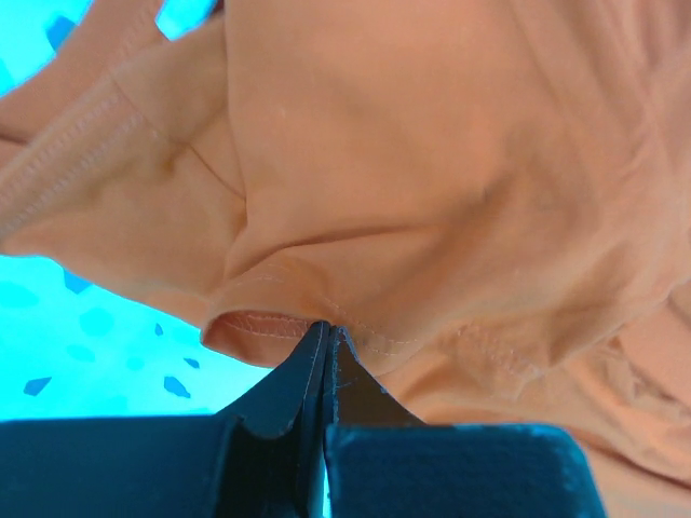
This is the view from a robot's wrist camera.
Input: From where the camera sits, does the point at 664,473 lie nearer than the point at 337,166?
Output: no
Input: Let me know the depth of the point at 140,175. In centimeters, please.
Output: Around 14.3 centimetres.
Input: Find the depth of the point at 475,73. In centimeters, please.
Output: Roughly 13.4 centimetres from the viewpoint.
Input: Give me the depth of the point at 510,32. In centimeters, please.
Output: 12.8 centimetres.
Input: What distance is the point at 604,250 from the camera at? In centimeters, please.
Output: Roughly 14.0 centimetres.
Input: Please report the distance between the lens and the point at 590,181. In centimeters, please.
Output: Looks like 13.6 centimetres.
Input: Find the distance between the point at 337,166 and the point at 140,175. In centimeters, please.
Output: The distance is about 6.7 centimetres.
